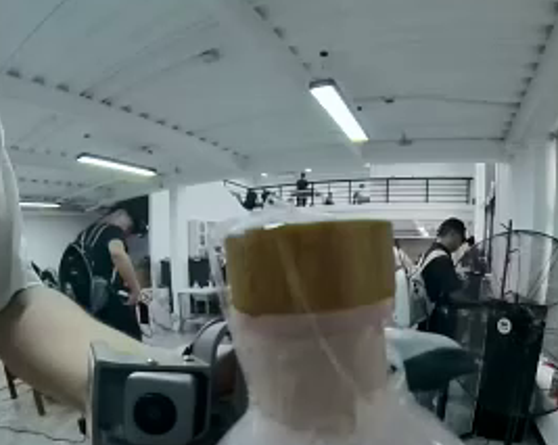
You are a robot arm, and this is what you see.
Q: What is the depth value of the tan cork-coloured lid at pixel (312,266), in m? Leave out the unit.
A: 0.068
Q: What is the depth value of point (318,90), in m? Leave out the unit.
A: 2.575
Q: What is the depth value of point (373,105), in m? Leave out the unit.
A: 3.552
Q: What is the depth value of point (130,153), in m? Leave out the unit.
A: 4.916
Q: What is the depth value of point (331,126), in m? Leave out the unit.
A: 4.191
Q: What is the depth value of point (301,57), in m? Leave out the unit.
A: 2.794
